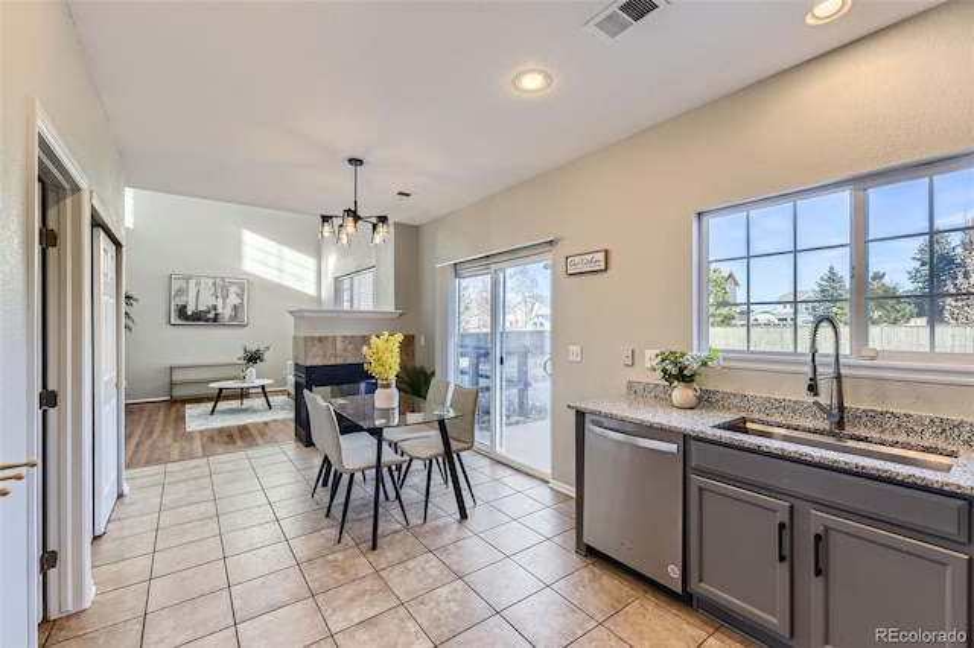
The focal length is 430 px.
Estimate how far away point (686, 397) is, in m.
2.406
